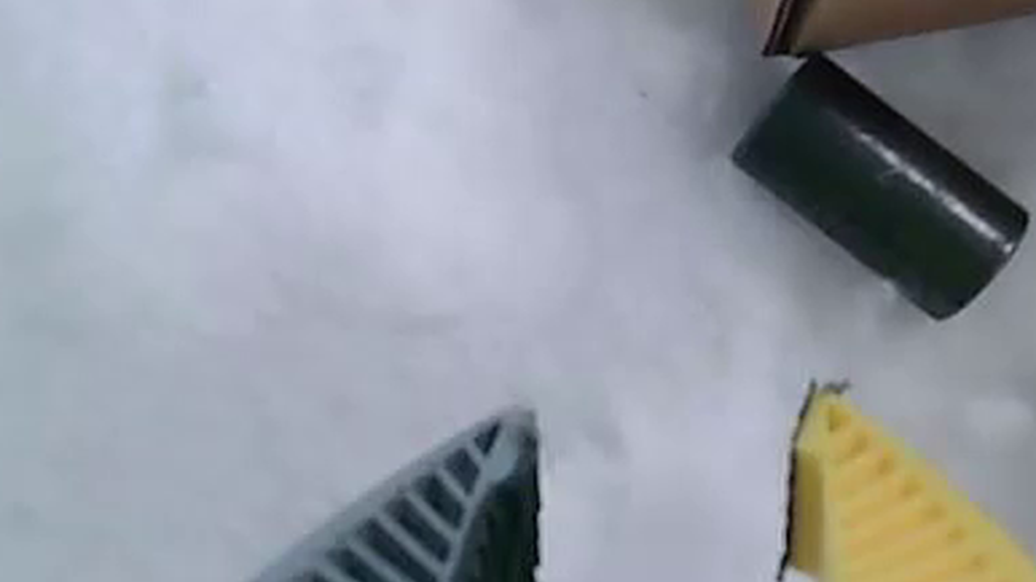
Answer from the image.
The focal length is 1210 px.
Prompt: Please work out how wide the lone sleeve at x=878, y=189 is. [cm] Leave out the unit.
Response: 1.8

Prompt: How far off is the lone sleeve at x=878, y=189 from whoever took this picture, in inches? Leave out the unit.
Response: 6.1

